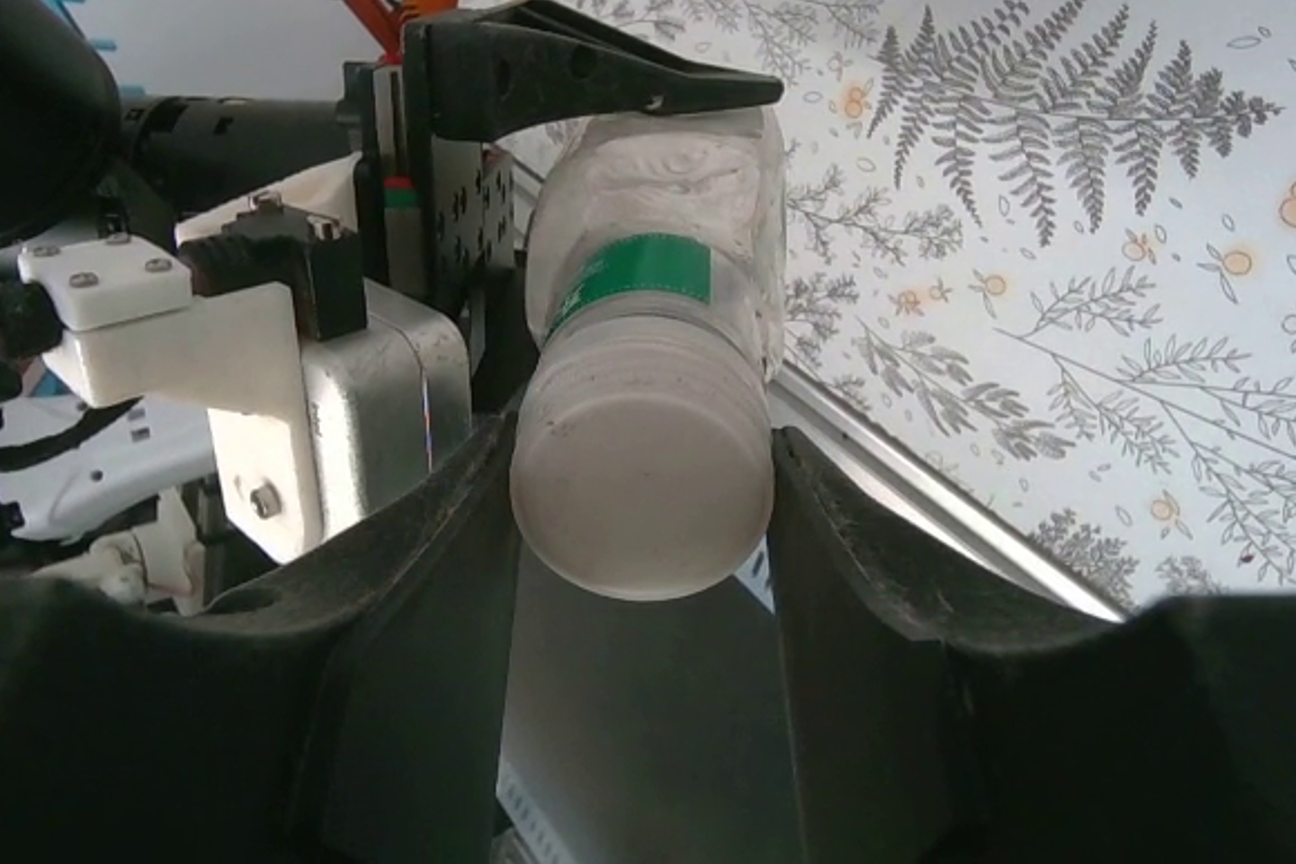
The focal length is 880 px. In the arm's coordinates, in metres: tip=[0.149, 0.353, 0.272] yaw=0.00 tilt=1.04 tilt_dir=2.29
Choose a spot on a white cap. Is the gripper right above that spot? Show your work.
White cap: at (635, 463)
Spot straight below the gripper: (1184, 305)
Offset right in the picture ≈ 0.015 m (measured in the arm's xy plane; from this camera angle, the point appears left of the landing spot)
Offset up in the picture ≈ 0.002 m
Picture right, in the arm's axes = (cos(yaw), sin(yaw)) = (cos(0.00), sin(0.00)) = (1.000, 0.000)
Picture up, in the arm's axes = (-sin(yaw), cos(yaw)) = (0.000, 1.000)
Move = offset right * picture right + offset up * picture up = 0.015 * (1.000, 0.000) + 0.002 * (0.000, 1.000) = (0.015, 0.002) m
New position = tip + move = (0.149, 0.353) + (0.015, 0.002) = (0.164, 0.355) m
Distance to move = sqrt(0.015^2 + 0.002^2) = 0.015 m
Lined up (within 0.02 m)? 0.015 < 0.02, so yes
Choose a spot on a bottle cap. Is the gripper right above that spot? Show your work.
Bottle cap: at (640, 516)
Spot straight below the gripper: (1184, 305)
Offset right in the picture ≈ 0.014 m (measured in the arm's xy plane; from this camera angle, the point appears left of the landing spot)
Offset up in the picture ≈ -0.006 m
Picture right, in the arm's axes = (cos(yaw), sin(yaw)) = (cos(0.00), sin(0.00)) = (1.000, 0.000)
Picture up, in the arm's axes = (-sin(yaw), cos(yaw)) = (0.000, 1.000)
Move = offset right * picture right + offset up * picture up = 0.014 * (1.000, 0.000) + (-0.006) * (0.000, 1.000) = (0.014, -0.006) m
New position = tip + move = (0.149, 0.353) + (0.014, -0.006) = (0.163, 0.347) m
Distance to move = sqrt(0.014^2 + (-0.006)^2) = 0.015 m
Lined up (within 0.02 m)? 0.015 < 0.02, so yes
